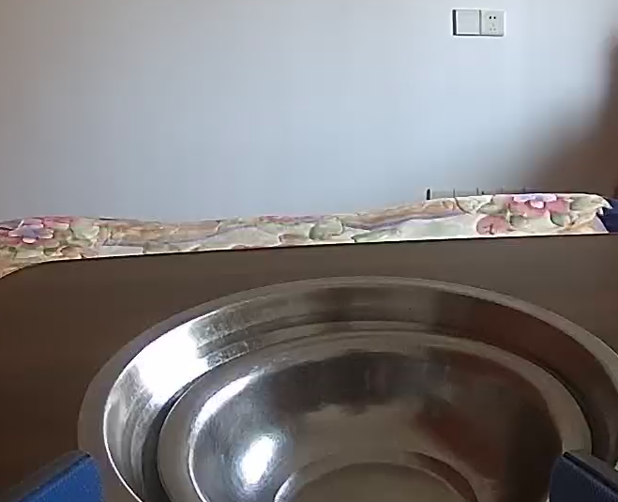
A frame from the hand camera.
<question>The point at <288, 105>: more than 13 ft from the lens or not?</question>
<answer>No</answer>
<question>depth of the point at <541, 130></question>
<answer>Approx. 7.4 ft</answer>
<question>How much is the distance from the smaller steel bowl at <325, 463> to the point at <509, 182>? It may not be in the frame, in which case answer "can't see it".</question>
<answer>Approx. 7.2 ft</answer>
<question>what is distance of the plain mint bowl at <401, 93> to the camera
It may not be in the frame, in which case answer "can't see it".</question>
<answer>can't see it</answer>
